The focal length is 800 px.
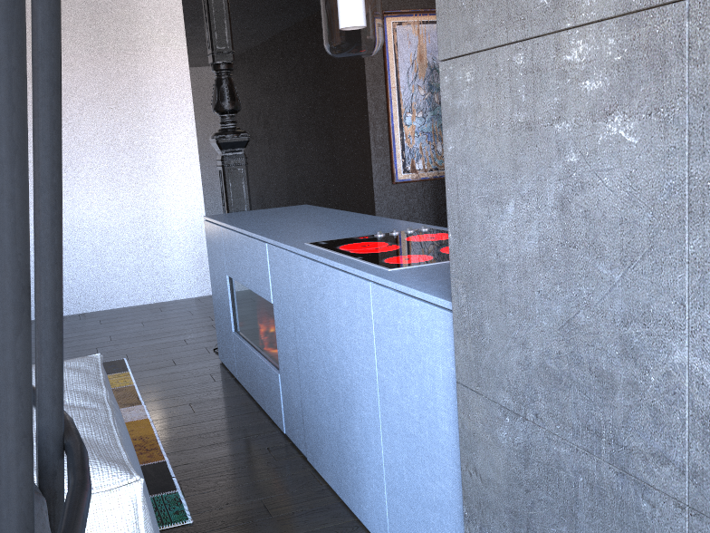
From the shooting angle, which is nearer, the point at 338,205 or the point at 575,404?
the point at 575,404

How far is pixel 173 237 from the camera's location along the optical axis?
21.4ft

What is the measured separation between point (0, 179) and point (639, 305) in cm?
107

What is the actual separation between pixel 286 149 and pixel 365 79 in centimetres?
266

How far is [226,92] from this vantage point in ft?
15.1

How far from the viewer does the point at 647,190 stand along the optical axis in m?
1.12

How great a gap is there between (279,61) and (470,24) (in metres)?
8.07

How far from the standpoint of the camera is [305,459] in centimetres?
308

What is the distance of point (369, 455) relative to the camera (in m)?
2.37

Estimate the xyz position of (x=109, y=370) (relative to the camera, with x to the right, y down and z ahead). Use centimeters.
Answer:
(-141, 59, 453)

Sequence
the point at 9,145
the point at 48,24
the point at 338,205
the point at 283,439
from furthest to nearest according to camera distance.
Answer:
1. the point at 338,205
2. the point at 283,439
3. the point at 48,24
4. the point at 9,145

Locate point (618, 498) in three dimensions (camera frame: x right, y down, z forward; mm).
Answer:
(410, 361, 1263)

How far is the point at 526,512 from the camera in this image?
1530mm

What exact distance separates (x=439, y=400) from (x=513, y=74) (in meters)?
0.79

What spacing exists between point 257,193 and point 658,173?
1014 cm

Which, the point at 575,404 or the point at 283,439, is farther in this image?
the point at 283,439

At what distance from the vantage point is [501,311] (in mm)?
1525

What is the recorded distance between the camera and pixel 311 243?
2.88m

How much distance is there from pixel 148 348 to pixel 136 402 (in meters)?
1.15

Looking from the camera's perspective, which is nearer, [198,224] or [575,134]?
[575,134]

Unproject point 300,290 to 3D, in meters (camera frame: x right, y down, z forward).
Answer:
(-0.19, 0.08, 2.83)

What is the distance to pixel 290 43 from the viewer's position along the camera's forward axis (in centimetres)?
880

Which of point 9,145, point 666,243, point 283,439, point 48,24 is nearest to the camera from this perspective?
point 9,145
